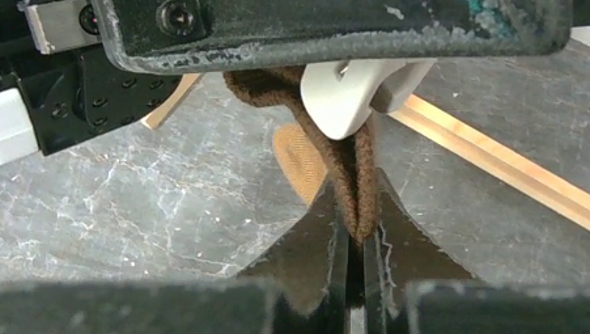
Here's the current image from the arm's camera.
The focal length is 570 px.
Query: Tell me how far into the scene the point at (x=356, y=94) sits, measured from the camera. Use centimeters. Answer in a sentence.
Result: The point at (x=356, y=94) sits about 10.9 cm away.
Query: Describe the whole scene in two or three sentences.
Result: Dark gripper fingers reach up from the bottom of the view and pinch a folded piece of brown, fuzzy cloth, with a tan ribbed piece of material beside it. Across the top is dark machinery with screws and a scuffed edge, along with a white rounded part touching the cloth. The surface below is grey with pale veins, and light wooden strips lie on it.
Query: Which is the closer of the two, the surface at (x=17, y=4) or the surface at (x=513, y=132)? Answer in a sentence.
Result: The surface at (x=17, y=4) is closest.
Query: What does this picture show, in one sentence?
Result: My gripper is holding a piece of brown fabric above a grey, marble-patterned surface.
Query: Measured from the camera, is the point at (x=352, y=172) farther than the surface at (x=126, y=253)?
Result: No.
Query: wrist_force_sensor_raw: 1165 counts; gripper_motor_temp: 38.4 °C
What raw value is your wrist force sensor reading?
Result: 1165 counts
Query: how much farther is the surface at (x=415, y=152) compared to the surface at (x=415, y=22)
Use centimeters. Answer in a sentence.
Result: It's 44.0 cm farther away.
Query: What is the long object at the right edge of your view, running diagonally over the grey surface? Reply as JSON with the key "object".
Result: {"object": "light wooden strip"}
